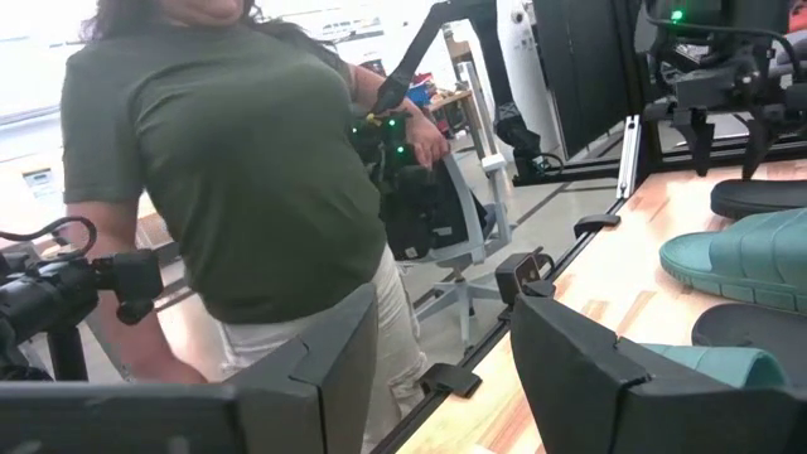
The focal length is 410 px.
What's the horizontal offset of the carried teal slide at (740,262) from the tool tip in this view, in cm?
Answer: Probably 28 cm right.
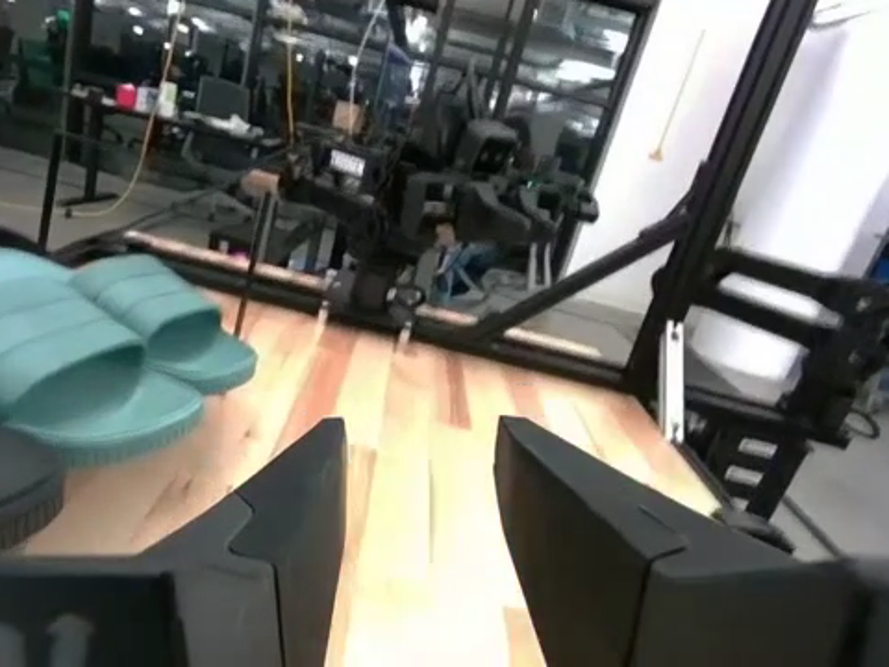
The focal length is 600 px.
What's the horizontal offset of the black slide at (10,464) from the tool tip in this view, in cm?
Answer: Probably 17 cm left.
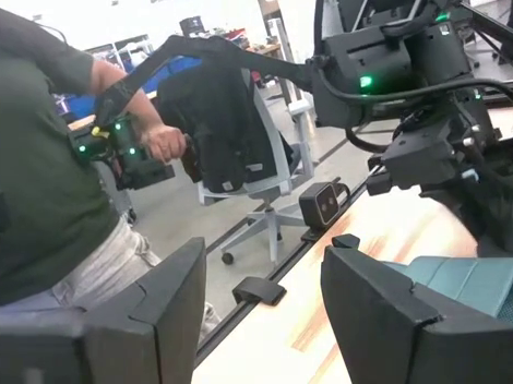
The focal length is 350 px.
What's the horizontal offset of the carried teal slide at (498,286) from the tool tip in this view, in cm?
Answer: Probably 16 cm right.
